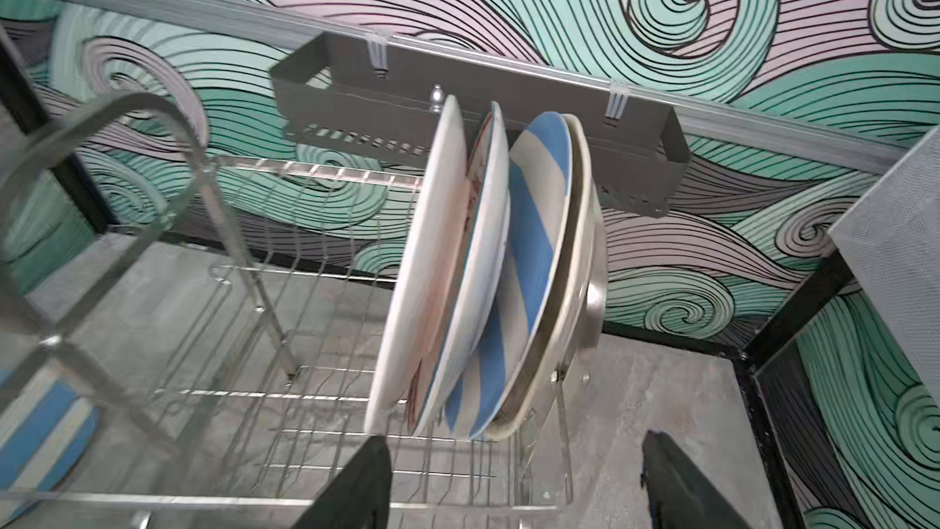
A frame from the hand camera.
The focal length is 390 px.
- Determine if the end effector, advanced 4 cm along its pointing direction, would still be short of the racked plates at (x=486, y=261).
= Yes
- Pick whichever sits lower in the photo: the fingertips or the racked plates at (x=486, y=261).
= The fingertips
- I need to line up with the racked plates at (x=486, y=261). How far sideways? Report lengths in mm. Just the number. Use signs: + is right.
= -11
